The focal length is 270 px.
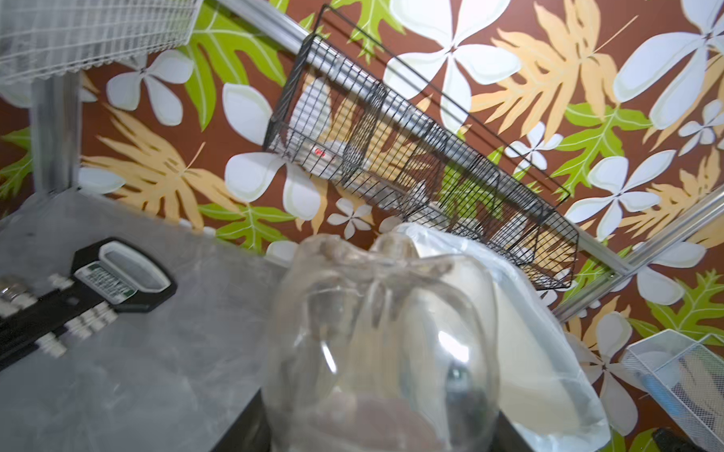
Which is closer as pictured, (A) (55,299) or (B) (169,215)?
(A) (55,299)

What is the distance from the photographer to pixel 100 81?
0.414 metres

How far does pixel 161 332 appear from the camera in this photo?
0.392 meters

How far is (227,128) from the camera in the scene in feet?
1.518

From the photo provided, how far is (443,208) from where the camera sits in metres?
0.582

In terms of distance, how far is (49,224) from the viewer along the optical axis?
0.415m

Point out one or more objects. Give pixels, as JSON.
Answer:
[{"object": "clear bottle", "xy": [381, 342]}]

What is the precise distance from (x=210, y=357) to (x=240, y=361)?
4.2 cm

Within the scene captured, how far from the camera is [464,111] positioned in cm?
46.3

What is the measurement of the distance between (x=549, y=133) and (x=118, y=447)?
2.462ft

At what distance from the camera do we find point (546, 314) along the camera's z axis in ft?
1.218

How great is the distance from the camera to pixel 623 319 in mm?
682

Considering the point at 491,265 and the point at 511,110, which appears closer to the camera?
the point at 491,265

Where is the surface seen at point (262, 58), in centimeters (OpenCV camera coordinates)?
(-14.9, -23.6, 40.8)

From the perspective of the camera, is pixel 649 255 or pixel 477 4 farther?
pixel 649 255

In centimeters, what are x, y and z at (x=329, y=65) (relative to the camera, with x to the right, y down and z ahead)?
(-4.7, -21.6, 38.8)

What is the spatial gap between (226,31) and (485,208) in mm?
553

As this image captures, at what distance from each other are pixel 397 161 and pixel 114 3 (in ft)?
1.306
